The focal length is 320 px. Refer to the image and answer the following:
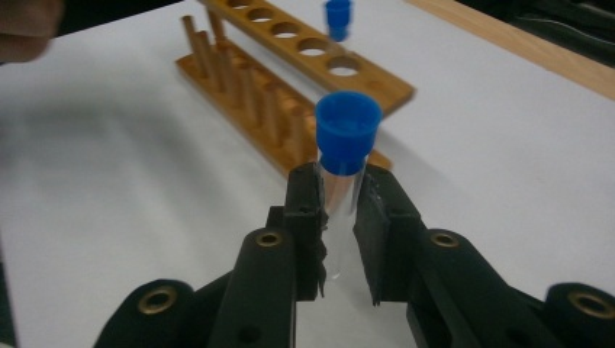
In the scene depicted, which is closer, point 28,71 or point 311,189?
point 311,189

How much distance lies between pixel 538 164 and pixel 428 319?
0.26 m

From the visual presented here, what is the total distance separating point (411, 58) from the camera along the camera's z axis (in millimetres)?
353

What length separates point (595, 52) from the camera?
138.6 centimetres

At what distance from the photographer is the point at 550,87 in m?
0.32

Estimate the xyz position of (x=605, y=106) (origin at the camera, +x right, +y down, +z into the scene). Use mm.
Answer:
(286, -64, 301)

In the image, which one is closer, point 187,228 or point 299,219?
point 299,219

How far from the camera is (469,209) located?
0.24 meters

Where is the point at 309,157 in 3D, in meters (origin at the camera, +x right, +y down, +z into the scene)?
(0.002, -0.012, 0.239)

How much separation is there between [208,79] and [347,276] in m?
0.23

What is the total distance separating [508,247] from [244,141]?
0.724 feet

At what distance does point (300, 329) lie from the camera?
188mm

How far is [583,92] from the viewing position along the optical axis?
0.31 meters

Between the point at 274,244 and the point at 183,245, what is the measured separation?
175 mm

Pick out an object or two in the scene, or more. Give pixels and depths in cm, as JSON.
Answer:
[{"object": "blue cap", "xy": [348, 126], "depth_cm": 6.4}]

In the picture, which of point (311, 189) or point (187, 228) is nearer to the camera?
point (311, 189)

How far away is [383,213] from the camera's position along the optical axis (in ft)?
0.26

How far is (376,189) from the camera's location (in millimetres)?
88
